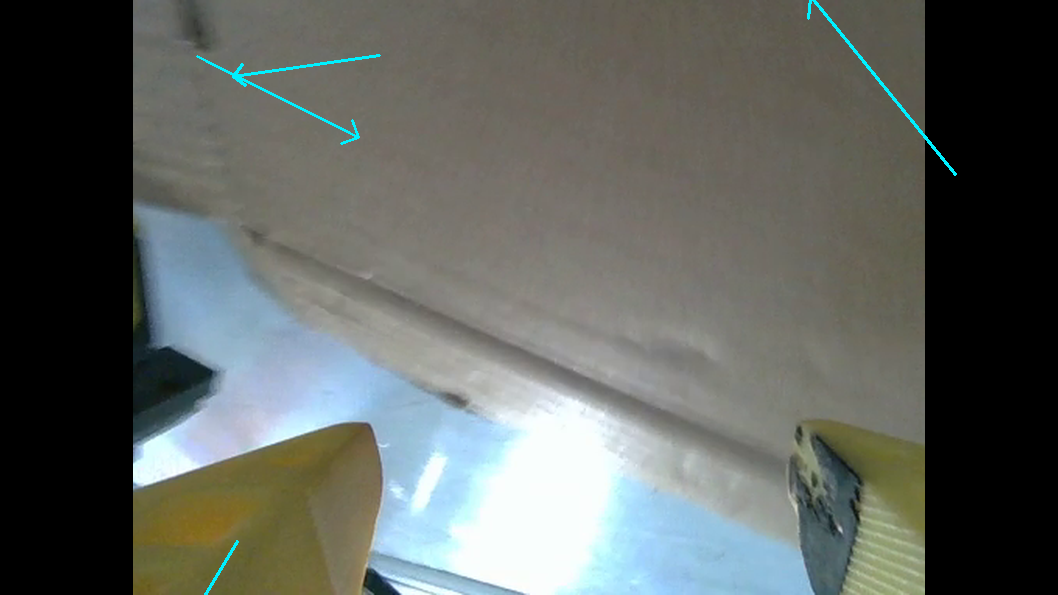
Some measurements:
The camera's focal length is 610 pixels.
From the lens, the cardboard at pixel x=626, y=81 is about eleven centimetres away.
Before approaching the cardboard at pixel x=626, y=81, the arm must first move one centimetre to the right and five centimetres up.
